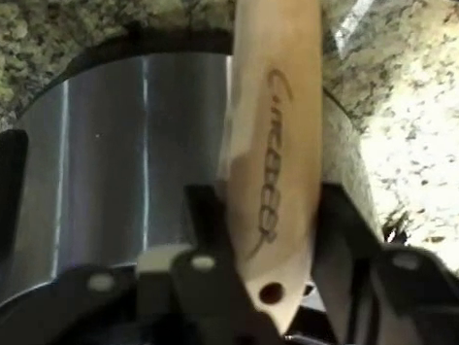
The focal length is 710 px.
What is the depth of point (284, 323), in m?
0.16
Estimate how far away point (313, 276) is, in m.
0.17
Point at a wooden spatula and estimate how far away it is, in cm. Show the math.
Pixel: (273, 134)
Opposite edges: (232, 71), (320, 73)
Span in the image = √((320 - 232)² + (73 - 71)²) = 88 px
Real span ≈ 2.0 cm
Distance = focal length · real span / span in the image = 710 · 2.0 / 88 = 16.1 cm
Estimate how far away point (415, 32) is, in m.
0.43
